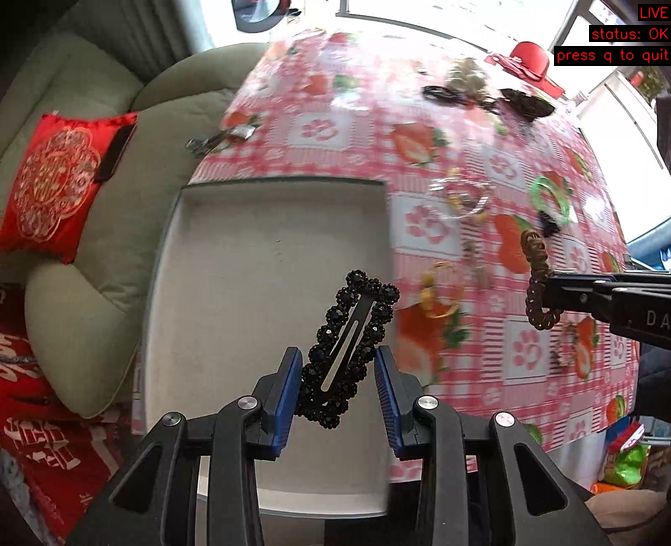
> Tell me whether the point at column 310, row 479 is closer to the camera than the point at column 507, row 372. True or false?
True.
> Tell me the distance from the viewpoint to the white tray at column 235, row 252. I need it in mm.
Looks like 234 mm.
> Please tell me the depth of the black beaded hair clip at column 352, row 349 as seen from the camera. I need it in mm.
The camera is 123 mm from the black beaded hair clip at column 352, row 349.
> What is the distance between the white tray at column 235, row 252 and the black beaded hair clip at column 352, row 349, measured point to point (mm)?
Around 166 mm, point to point.
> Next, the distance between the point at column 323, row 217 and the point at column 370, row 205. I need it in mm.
Close to 50 mm.
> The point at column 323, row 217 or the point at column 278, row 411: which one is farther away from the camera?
The point at column 323, row 217 is further.
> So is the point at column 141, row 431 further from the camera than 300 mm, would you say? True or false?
False.
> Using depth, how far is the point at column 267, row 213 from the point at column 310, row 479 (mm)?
~255 mm
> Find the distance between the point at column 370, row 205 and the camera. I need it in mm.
It's 248 mm away.
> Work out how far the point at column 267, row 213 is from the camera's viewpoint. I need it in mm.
The depth is 245 mm.
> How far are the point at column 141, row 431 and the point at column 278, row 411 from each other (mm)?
Approximately 222 mm.
